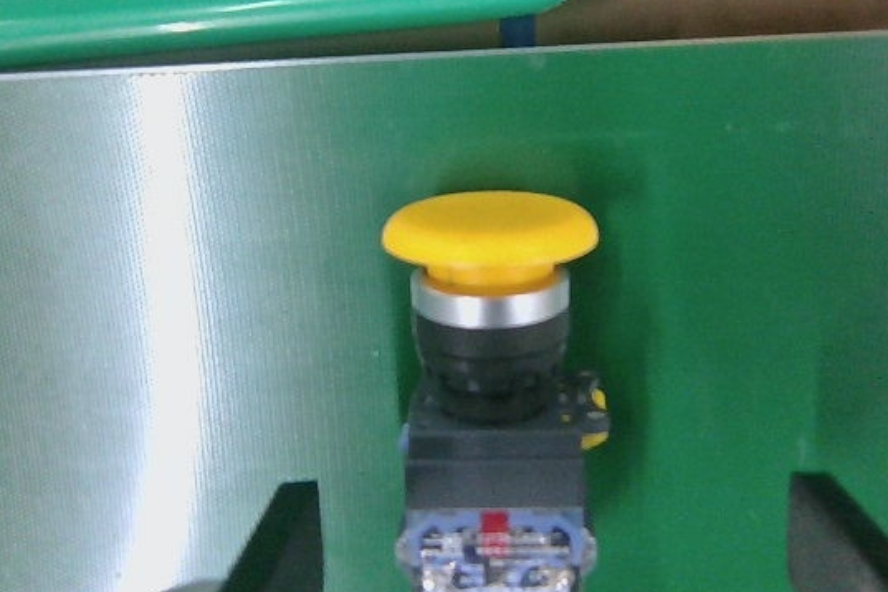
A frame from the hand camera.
- Sideways distance, fingertips to the black-grey contact block at (493, 467), in cm? Use a full sentence.
- The TCP must translate sideways to align with the black-grey contact block at (493, 467), by 1.2 centimetres left.
- In the end effector's frame, where vertically is the black-grey contact block at (493, 467) compared with the gripper's line of pointing, in cm? Use a full sentence.
- The gripper-frame vertical offset from the gripper line to the black-grey contact block at (493, 467) comes out to 1.4 centimetres up.
